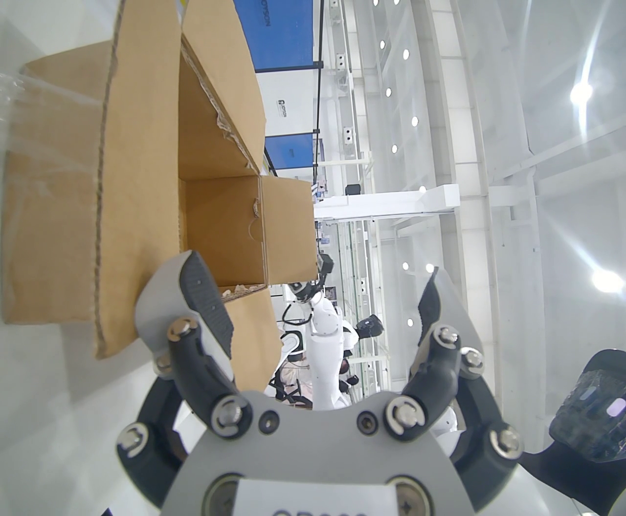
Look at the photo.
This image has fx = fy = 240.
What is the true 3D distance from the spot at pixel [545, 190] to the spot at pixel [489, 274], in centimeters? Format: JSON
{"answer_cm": 179.7}
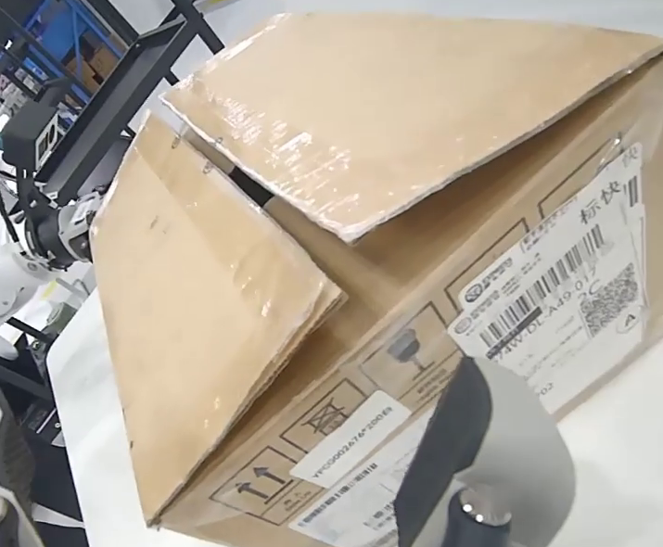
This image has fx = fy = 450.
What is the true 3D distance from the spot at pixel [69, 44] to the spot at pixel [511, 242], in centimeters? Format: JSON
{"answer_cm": 339.4}
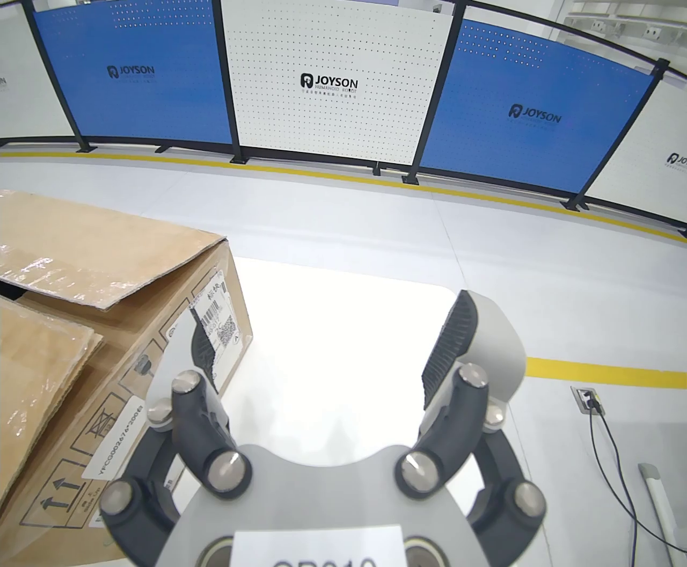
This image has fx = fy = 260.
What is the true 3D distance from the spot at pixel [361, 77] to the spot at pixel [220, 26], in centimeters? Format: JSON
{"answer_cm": 96.5}
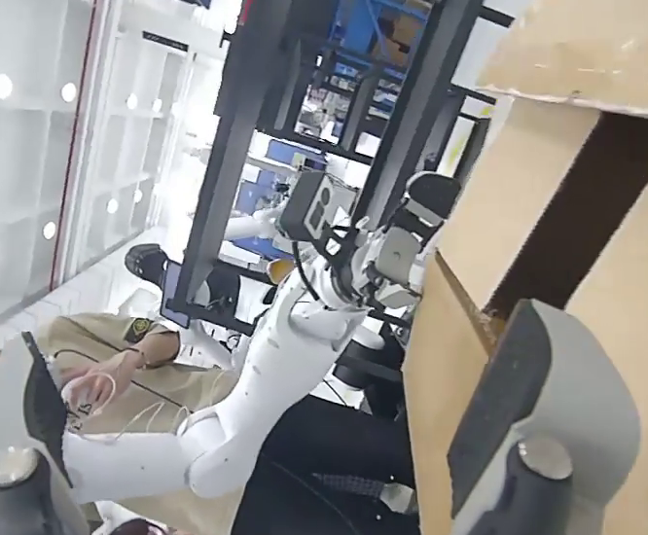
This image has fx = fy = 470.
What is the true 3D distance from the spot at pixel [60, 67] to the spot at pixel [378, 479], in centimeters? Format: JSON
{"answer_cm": 559.6}
